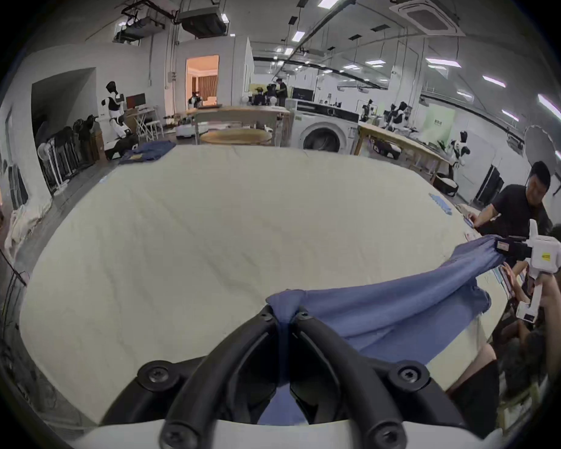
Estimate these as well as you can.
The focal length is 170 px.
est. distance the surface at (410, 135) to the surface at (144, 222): 5334 millimetres.
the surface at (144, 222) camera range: 343 millimetres.
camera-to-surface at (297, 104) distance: 1153 millimetres.
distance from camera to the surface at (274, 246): 348 millimetres.
